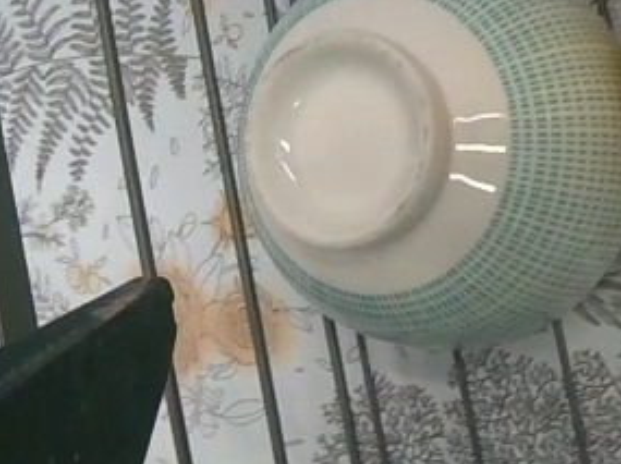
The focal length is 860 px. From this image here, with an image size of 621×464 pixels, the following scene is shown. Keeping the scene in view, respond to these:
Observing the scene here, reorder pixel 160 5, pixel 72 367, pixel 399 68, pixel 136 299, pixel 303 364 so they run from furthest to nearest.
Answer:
pixel 160 5, pixel 303 364, pixel 399 68, pixel 136 299, pixel 72 367

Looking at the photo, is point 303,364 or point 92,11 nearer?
point 303,364

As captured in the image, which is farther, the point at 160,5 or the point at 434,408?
the point at 160,5

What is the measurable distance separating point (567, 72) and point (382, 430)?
0.469 ft

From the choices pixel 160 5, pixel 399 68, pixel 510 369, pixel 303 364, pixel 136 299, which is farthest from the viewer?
pixel 160 5

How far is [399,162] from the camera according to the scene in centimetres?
17.8

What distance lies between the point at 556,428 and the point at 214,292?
13.3cm

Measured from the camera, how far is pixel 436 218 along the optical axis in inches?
7.21

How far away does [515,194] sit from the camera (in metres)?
0.182

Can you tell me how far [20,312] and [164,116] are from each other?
0.454ft

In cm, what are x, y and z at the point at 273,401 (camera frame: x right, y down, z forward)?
(-1.2, 5.9, 30.3)

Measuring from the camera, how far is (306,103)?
191mm

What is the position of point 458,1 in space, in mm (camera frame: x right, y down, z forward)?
(33, -52, 188)

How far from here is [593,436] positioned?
0.791 feet

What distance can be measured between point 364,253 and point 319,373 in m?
0.110

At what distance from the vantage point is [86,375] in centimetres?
11.8

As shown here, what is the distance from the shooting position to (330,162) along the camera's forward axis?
7.41 inches

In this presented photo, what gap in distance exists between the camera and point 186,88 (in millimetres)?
321

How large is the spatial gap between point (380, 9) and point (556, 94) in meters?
0.045

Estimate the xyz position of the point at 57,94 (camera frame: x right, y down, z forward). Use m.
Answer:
(-0.101, -0.056, 0.359)

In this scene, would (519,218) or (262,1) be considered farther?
(262,1)

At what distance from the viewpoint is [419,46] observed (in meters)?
0.185

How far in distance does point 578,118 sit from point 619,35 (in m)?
0.061
